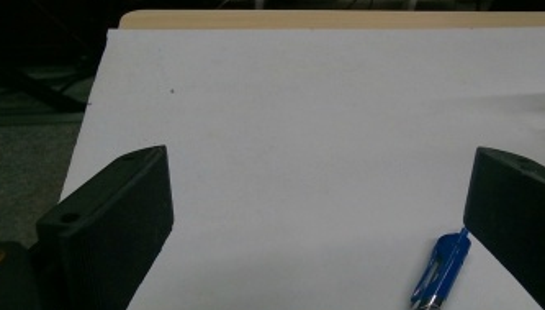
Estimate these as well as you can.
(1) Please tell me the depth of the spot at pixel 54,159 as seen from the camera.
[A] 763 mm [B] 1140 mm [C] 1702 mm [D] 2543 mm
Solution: B
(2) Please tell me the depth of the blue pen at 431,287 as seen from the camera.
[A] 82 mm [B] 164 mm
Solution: B
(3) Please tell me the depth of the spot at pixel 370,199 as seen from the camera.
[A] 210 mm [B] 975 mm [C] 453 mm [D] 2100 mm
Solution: A
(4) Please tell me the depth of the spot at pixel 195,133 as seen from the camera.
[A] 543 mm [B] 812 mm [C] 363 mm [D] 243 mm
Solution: D
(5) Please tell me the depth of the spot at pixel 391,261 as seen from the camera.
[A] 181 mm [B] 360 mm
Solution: A
